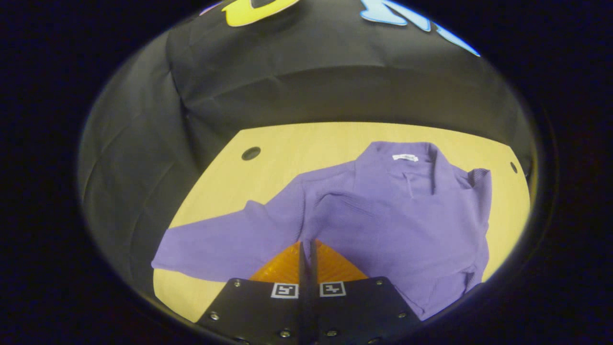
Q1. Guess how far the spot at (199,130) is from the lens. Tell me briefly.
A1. Close to 58 cm.

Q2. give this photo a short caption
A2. gripper over a garment on a table

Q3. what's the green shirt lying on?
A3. the shirt is purple, and it's on a table

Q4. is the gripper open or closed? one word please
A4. closed

